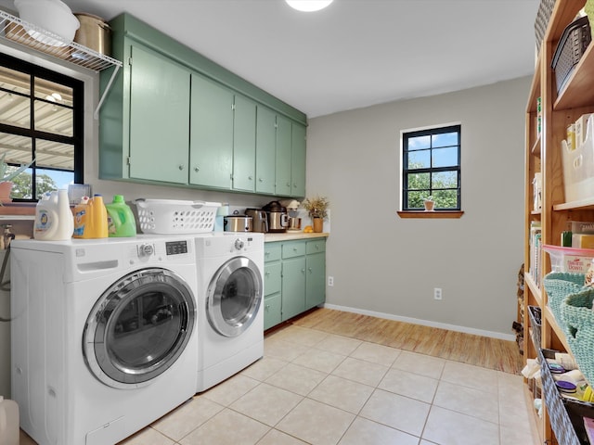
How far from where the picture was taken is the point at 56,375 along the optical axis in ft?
4.53

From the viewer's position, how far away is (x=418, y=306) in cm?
322

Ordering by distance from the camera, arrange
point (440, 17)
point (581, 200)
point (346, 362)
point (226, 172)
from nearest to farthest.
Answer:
point (581, 200), point (440, 17), point (346, 362), point (226, 172)

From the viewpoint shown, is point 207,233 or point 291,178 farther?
point 291,178

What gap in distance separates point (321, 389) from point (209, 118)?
7.32 ft

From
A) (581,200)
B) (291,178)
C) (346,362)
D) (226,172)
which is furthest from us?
(291,178)

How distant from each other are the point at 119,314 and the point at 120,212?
2.19 feet

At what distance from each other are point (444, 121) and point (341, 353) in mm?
2404

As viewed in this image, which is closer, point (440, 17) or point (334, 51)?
point (440, 17)

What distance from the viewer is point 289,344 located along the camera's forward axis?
106 inches

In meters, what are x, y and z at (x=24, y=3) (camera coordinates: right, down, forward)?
(-1.41, -1.13, 1.62)

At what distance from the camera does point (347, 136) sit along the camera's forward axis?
363cm

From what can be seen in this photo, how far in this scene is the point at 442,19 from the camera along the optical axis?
2.00m

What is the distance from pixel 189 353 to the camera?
183 cm

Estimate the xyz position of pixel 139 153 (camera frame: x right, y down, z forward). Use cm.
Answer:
(-107, -47, 212)

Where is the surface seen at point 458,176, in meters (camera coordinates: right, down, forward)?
(1.59, -0.45, 3.08)

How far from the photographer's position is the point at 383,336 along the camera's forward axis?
2.90 metres

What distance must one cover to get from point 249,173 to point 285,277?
1084 millimetres

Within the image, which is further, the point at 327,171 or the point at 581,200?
the point at 327,171

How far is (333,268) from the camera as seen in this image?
147 inches

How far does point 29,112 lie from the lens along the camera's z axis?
6.40ft

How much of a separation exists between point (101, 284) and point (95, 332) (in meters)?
0.21

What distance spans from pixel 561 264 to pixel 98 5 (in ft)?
8.74
